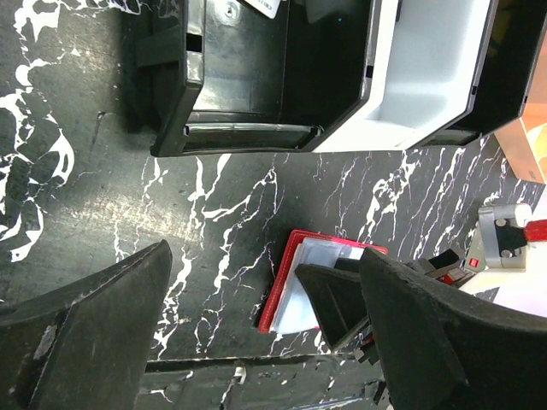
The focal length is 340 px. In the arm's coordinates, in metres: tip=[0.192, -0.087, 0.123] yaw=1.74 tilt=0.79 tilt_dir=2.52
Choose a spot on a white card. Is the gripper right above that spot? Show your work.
White card: at (268, 12)
Where the gripper would land: (172, 190)
Gap right in the picture ≈ 0.076 m
Gap up in the picture ≈ 0.117 m
Picture right, in the arm's axes = (cos(yaw), sin(yaw)) = (cos(1.74), sin(1.74)) = (-0.168, 0.986)
Picture up, in the arm's axes = (-sin(yaw), cos(yaw)) = (-0.986, -0.168)
Move = gap right × picture right + gap up × picture up = 0.076 × (-0.168, 0.986) + 0.117 × (-0.986, -0.168) = (-0.128, 0.055) m
New position = tip + move = (0.192, -0.087) + (-0.128, 0.055) = (0.064, -0.032) m
Length of the move = √((-0.128)² + 0.055²) = 0.139 m
Lined up (within 0.02 m)? 0.139 ≥ 0.02, so no
